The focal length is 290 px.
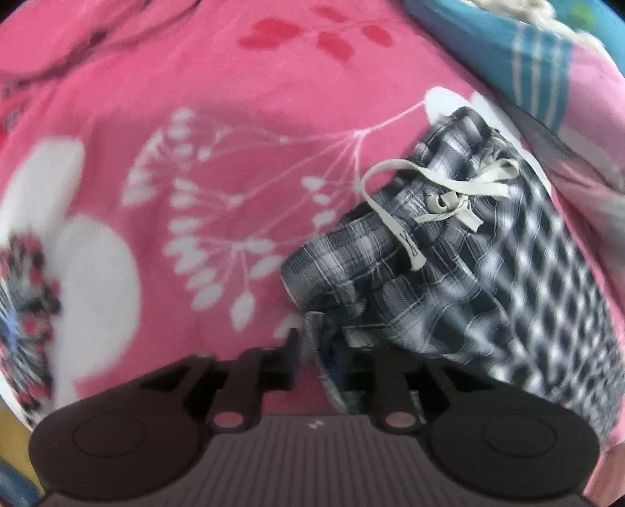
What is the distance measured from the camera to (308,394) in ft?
0.579

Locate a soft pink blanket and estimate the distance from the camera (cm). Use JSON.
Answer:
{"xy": [242, 129], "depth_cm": 19.7}

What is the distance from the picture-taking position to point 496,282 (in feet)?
0.808

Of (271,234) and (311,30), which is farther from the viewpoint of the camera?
(311,30)

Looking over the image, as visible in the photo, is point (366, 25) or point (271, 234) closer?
point (271, 234)

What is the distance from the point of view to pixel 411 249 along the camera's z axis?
0.657 ft

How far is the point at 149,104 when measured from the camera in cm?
17.2

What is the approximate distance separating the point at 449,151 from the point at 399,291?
14.3cm

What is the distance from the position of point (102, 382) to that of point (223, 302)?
0.098m

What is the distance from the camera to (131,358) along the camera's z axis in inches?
5.67

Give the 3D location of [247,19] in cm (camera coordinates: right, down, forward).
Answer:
(-7.2, -25.3, 21.9)

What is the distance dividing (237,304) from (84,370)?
0.374ft

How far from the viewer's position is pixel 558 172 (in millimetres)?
328

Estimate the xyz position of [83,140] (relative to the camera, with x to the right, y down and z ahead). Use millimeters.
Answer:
(-169, -88, 148)

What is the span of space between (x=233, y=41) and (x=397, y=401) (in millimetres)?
298

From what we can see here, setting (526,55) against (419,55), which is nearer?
(526,55)

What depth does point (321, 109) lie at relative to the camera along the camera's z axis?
22.4 cm

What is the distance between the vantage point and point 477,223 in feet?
0.769
